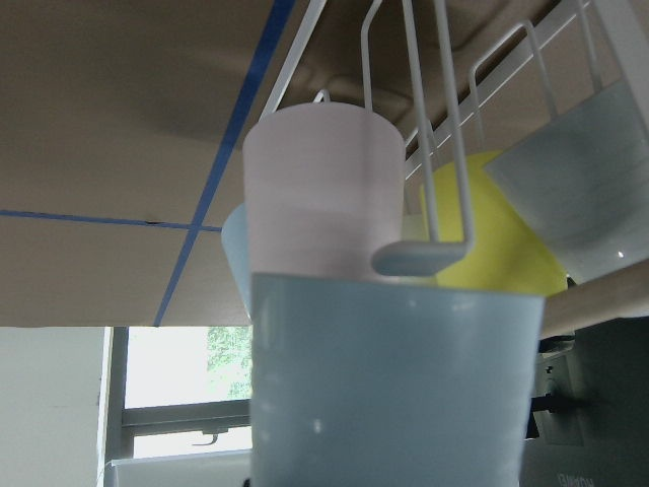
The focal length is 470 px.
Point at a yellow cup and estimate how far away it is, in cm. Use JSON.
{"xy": [507, 245], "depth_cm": 21.5}
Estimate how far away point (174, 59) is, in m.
0.257
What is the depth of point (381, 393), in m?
0.077
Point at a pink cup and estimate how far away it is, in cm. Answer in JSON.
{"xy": [325, 193], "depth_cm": 17.5}
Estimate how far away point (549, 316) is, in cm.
15.7
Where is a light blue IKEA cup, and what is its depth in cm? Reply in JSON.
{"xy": [390, 387], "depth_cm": 7.7}
